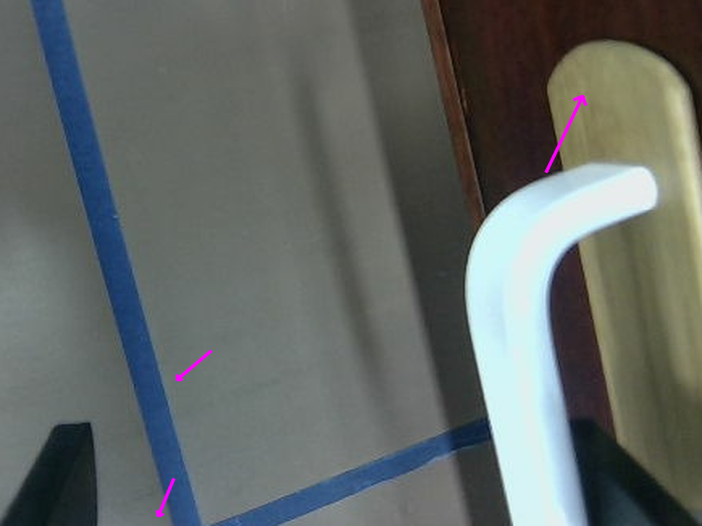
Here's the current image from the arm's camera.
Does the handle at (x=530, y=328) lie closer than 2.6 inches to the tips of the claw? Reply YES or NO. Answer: YES
